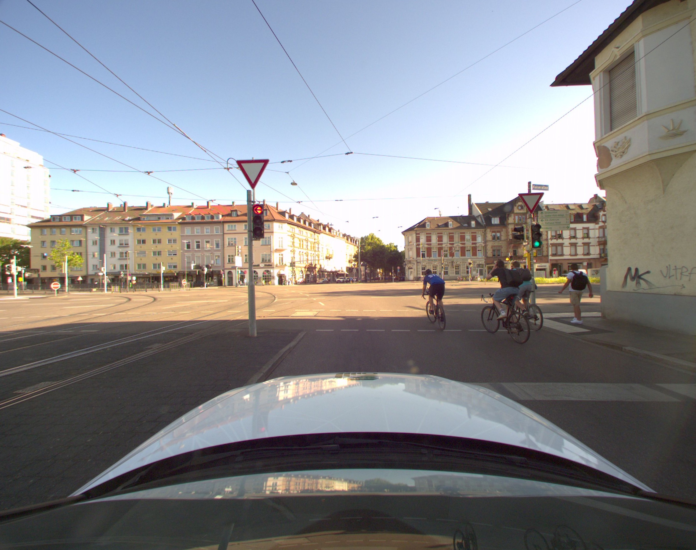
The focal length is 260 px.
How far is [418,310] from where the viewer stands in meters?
10.7

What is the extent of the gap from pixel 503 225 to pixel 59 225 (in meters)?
98.5

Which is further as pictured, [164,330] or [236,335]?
[164,330]

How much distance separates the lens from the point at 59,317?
10.6 metres

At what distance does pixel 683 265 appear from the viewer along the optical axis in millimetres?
5792

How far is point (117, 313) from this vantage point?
36.3ft

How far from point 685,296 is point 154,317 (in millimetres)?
15441

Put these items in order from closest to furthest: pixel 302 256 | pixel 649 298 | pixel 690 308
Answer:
pixel 690 308, pixel 649 298, pixel 302 256

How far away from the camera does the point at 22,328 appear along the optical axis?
8.05 metres

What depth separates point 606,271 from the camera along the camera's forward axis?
7.60 m

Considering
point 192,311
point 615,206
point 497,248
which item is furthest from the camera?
point 497,248

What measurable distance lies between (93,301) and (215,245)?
140ft

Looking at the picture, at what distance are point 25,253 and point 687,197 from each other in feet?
343

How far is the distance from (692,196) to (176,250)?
7073 centimetres

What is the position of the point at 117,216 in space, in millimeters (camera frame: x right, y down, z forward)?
(-55043, -13097, 60981)

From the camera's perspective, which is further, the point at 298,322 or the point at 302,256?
the point at 302,256

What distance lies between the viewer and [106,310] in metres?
12.5

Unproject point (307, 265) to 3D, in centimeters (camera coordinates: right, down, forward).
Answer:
(-1203, -210, 6850)

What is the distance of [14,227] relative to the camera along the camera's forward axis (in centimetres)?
7480

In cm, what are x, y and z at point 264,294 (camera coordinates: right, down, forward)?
(-743, 171, 2175)

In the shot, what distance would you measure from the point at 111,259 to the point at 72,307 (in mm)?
58000

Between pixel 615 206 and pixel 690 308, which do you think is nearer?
pixel 690 308

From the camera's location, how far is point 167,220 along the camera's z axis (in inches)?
2300
